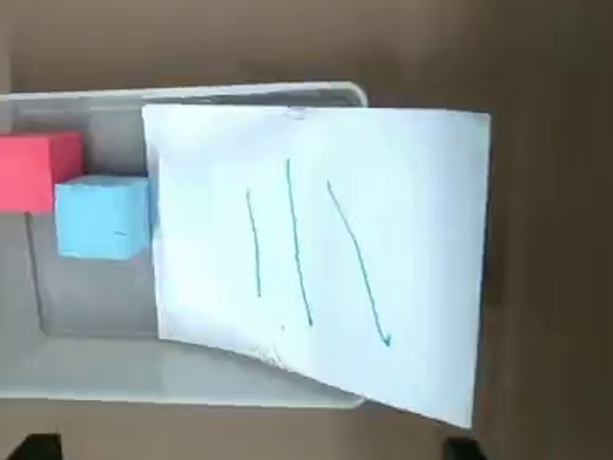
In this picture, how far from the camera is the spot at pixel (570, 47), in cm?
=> 50.4 cm
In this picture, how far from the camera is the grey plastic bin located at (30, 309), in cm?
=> 58.8 cm
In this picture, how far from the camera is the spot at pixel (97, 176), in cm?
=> 55.3 cm
